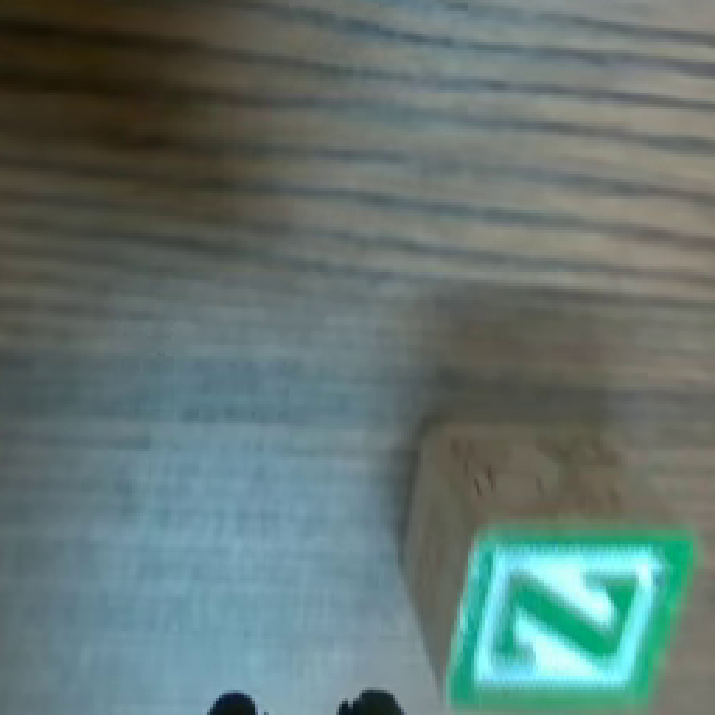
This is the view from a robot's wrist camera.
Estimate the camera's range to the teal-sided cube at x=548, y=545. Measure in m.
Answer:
0.117 m
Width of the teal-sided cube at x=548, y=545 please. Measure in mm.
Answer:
42 mm
